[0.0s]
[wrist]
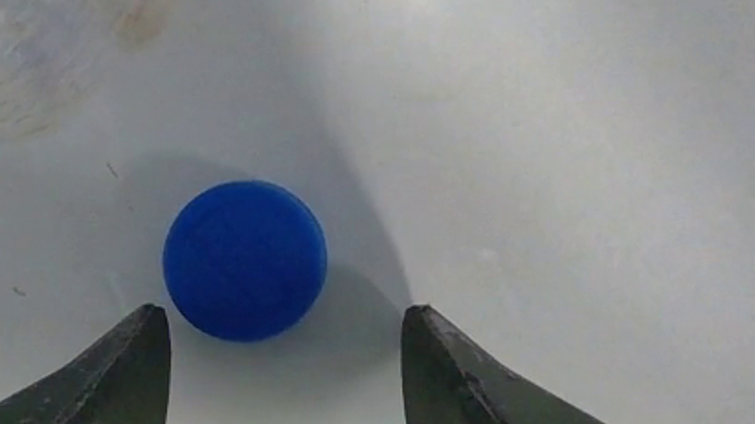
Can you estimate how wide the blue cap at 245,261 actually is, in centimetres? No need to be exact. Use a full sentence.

Width-wise, the blue cap at 245,261 comes in at 3 centimetres.

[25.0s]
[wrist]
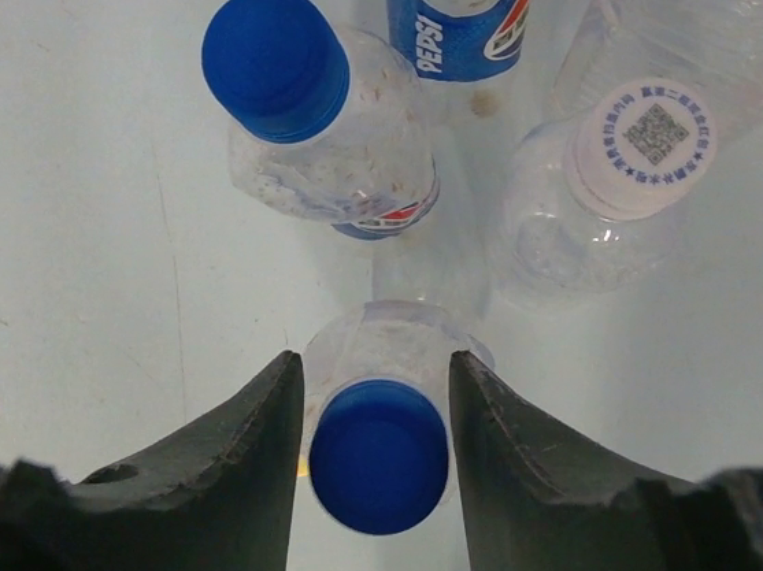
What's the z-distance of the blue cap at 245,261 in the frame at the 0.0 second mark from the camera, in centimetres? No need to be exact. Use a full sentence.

In camera coordinates, the blue cap at 245,261 in the frame at the 0.0 second mark has a depth of 14 centimetres.

